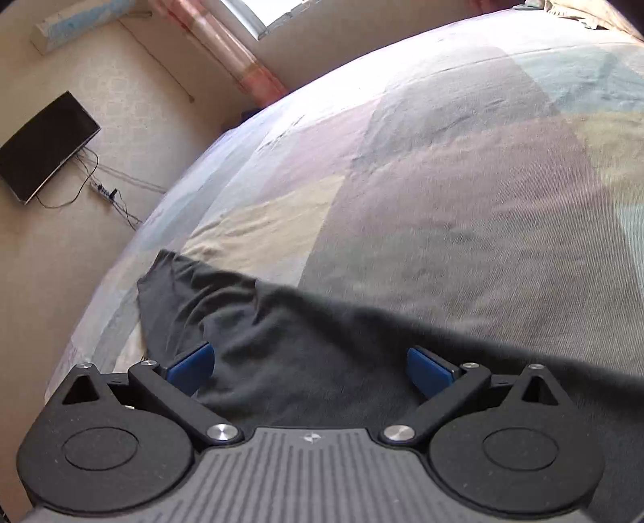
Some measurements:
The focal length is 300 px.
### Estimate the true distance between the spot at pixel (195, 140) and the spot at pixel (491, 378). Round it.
About 255 centimetres.

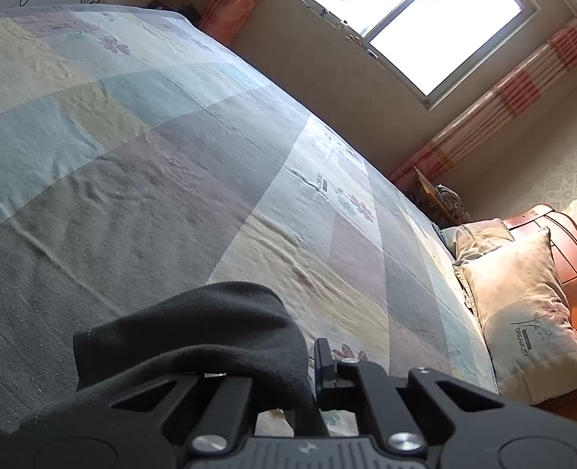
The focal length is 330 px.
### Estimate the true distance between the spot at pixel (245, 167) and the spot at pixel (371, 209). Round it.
About 52 centimetres.

